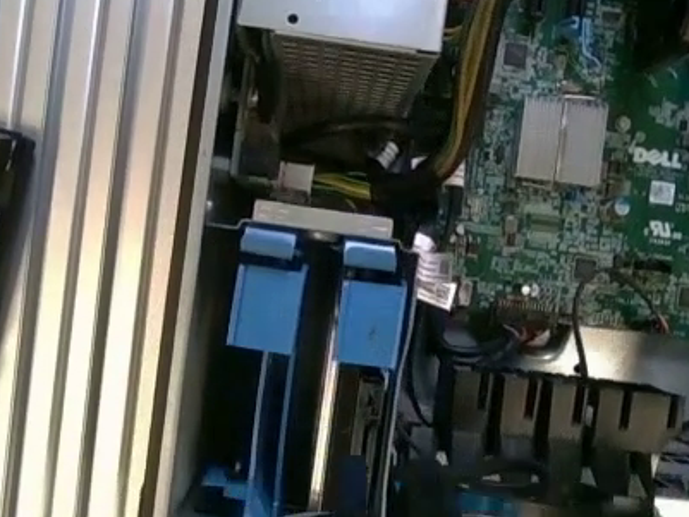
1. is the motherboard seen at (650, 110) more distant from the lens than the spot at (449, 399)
yes
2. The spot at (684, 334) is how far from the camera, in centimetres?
Looks like 36.1 cm.
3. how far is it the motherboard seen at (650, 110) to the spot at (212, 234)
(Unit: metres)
approx 0.261 m
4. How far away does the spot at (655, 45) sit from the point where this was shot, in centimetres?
Estimated at 31.6 cm.
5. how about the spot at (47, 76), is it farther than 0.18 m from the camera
yes
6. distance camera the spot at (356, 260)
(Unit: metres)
Estimated at 0.213 m.
